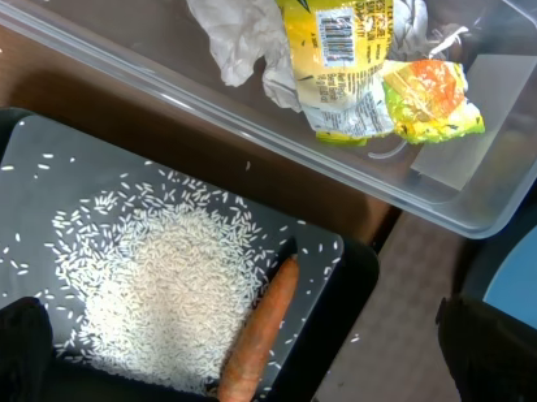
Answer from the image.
How much approach distance remains between the fingertips and the black tray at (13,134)?
0.177 meters
Can you confirm the black tray lies to the right of the end effector?
no
What two moves in the plane at right angles to the fingers would put the TCP in line with the carrot?
0.008 meters to the right / 0.187 meters down
How much more must the gripper move forward for its fingers to be level with the carrot?
0.150 meters
